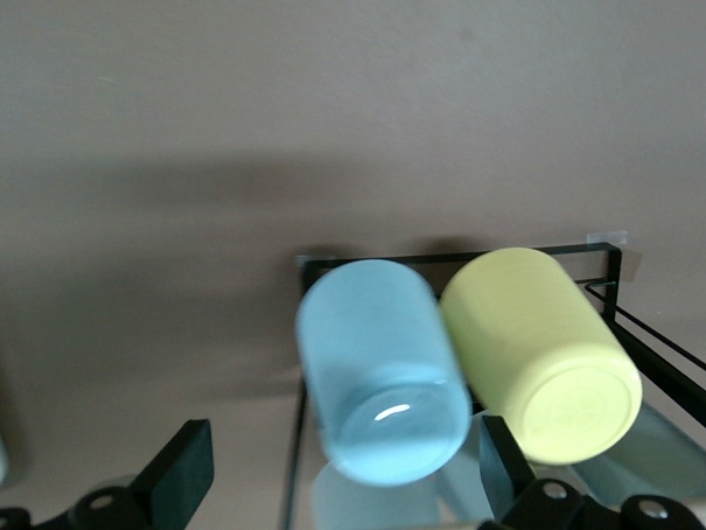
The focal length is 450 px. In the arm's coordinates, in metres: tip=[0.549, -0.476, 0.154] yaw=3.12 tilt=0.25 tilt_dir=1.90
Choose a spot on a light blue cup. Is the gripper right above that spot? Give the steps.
Light blue cup: pixel (379, 372)
Where the gripper would land: (347, 410)
Offset right in the picture ~ 0.013 m
Offset up in the picture ~ 0.012 m
Picture right, in the arm's axes = (cos(yaw), sin(yaw)) = (cos(3.12), sin(3.12)) = (-1.000, 0.022)
Picture up, in the arm's axes = (-sin(yaw), cos(yaw)) = (-0.022, -1.000)
Move = offset right * picture right + offset up * picture up = 0.013 * (-1.000, 0.022) + 0.012 * (-0.022, -1.000) = (-0.013, -0.012) m
Goal = tip + move = (0.549, -0.476) + (-0.013, -0.012) = (0.536, -0.488) m
Distance to move = sqrt((-0.013)**2 + (-0.012)**2) = 0.018 m
Lined up (within 0.02 m)? 0.018 < 0.02, so yes
